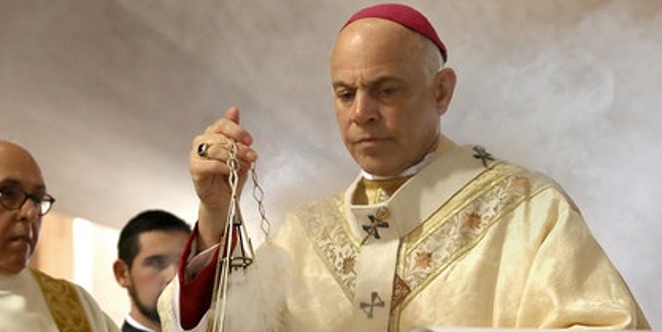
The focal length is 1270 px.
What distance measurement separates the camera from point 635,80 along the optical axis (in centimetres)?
670

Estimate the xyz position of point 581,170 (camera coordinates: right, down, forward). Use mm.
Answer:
(1307, 25, 6651)

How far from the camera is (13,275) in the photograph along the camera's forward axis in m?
3.69

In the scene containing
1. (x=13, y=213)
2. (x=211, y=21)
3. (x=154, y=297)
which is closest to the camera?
(x=13, y=213)

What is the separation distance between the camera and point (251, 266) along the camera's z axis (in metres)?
2.55

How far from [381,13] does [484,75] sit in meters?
3.64

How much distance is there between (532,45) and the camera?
663 centimetres

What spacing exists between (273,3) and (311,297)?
141 inches

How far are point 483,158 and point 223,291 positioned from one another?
3.12ft

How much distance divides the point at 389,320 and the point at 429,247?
206 millimetres

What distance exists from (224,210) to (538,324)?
0.68 metres

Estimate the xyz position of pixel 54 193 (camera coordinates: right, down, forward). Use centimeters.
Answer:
(-128, 13, 590)

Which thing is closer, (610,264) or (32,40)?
(610,264)

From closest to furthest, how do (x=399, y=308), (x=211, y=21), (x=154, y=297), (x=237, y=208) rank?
(x=237, y=208), (x=399, y=308), (x=154, y=297), (x=211, y=21)

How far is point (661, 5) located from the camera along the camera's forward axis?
6.79m

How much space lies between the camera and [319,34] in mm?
6361

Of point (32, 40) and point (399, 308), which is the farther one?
point (32, 40)

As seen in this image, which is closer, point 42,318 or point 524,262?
point 524,262

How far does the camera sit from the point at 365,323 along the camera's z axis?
2830 millimetres

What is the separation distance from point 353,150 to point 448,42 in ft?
12.1

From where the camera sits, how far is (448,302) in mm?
2810

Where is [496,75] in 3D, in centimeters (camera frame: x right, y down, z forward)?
(85, -47, 658)

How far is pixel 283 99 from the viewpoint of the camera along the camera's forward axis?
6288 millimetres
